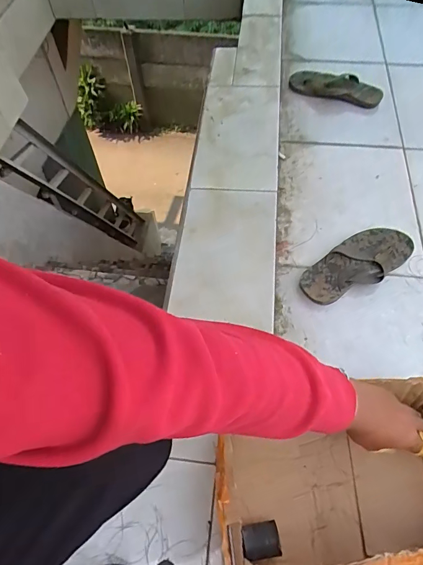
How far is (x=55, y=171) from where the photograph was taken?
2.076 meters

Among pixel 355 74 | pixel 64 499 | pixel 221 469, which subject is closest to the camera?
pixel 64 499

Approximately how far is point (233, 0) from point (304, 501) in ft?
5.213

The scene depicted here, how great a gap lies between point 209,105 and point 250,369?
896 millimetres

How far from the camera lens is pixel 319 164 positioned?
91.2cm

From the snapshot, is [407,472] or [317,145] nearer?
[407,472]

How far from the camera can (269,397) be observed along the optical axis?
30.5 cm

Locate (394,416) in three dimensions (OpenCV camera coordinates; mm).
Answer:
(237, 173, 485)

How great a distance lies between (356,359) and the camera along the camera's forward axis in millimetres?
698

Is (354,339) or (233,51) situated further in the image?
(233,51)

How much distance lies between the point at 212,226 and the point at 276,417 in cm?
51.2

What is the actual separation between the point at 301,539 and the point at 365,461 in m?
0.150

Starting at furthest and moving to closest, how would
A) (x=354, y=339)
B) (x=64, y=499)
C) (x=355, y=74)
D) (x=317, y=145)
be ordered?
(x=355, y=74), (x=317, y=145), (x=354, y=339), (x=64, y=499)

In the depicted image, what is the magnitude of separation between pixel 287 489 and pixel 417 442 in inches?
8.16

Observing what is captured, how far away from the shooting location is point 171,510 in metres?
0.578

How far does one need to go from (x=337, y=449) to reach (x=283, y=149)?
688mm

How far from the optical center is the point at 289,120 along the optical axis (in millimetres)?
1001

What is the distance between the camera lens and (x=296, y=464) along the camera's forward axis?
0.600 m

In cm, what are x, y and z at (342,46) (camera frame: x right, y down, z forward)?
(38.7, -69.7, 111.0)

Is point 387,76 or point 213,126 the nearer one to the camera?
point 213,126

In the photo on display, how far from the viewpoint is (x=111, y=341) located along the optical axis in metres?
0.220

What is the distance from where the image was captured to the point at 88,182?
2.247 m

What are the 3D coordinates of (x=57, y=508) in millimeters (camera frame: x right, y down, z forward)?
(-130, 192, 320)
